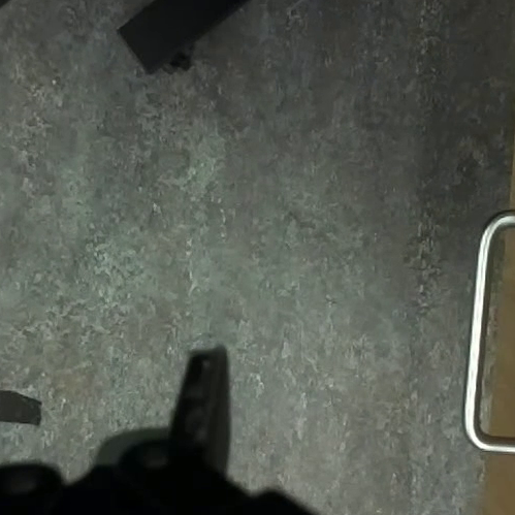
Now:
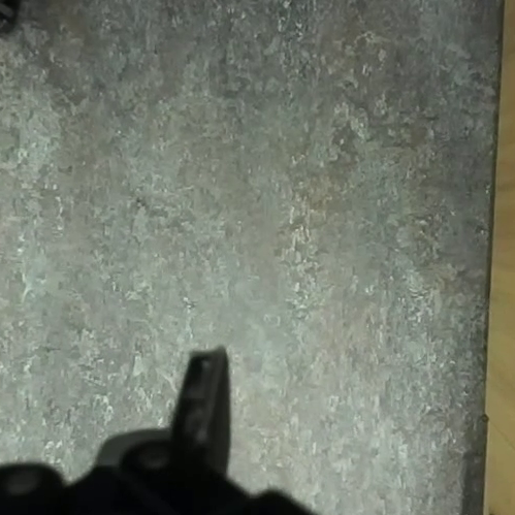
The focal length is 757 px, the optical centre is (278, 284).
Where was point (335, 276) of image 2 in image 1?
[454, 280]
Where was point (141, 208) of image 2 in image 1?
[293, 221]
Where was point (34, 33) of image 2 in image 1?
[205, 69]
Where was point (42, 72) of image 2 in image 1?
[211, 103]
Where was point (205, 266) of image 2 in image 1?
[345, 270]
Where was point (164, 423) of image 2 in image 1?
[306, 397]
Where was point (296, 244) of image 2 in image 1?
[422, 253]
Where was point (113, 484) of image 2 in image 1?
on the gripper
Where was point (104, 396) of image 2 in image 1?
[257, 374]
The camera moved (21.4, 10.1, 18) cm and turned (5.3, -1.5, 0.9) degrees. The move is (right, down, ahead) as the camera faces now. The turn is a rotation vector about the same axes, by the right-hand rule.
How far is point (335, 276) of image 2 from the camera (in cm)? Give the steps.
In image 1: (454, 280)
Lens distortion: small
Corrected for the turn = (454, 280) rotated by (-5.3, 1.5, -0.9) degrees = (476, 347)
Shift in x = 476 − 335 = 141 px
Pixels from centre = 476 − 278 = 198 px
Depth = (focal length × move right − pixels from centre × move ahead) / shift = (757 × 21.4 − 198 × 18) / 141 = (16199.8 − 3564) / 141 = 12635.8 / 141 = 89.6 cm
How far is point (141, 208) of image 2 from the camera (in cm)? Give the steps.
In image 1: (293, 221)
Lens distortion: small
Corrected for the turn = (293, 221) rotated by (-5.3, 1.5, -0.9) degrees = (312, 291)
Shift in x = 312 − 141 = 171 px
Pixels from centre = 312 − 278 = 34 px
Depth = (focal length × move right − pixels from centre × move ahead) / shift = (757 × 21.4 − 34 × 18) / 171 = (16199.8 − 612) / 171 = 15587.8 / 171 = 91.2 cm
